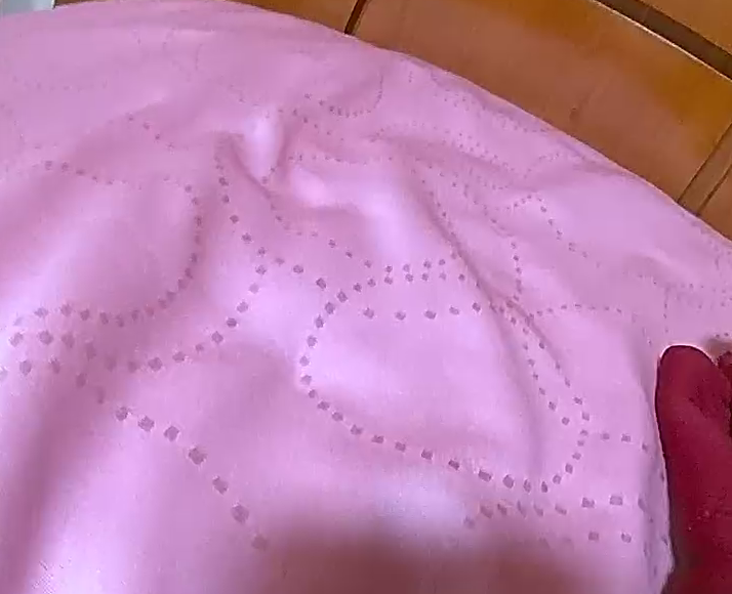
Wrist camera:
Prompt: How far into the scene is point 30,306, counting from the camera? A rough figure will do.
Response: It's roughly 0.16 m from the lens.

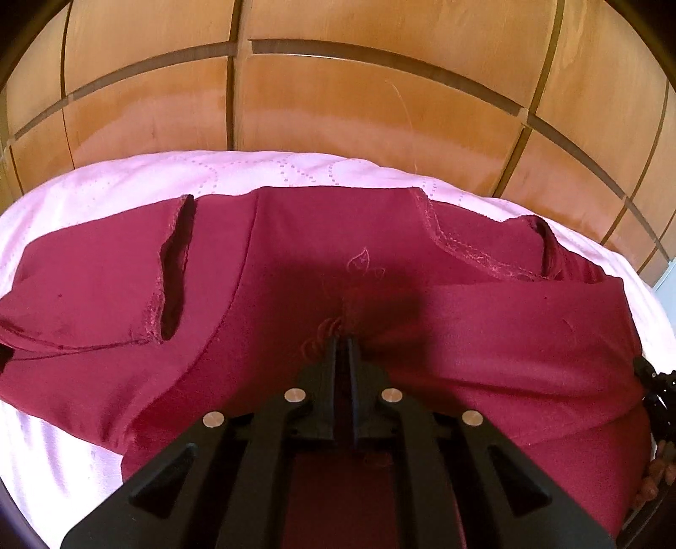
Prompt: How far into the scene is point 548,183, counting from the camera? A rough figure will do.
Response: It's roughly 0.28 m from the lens.

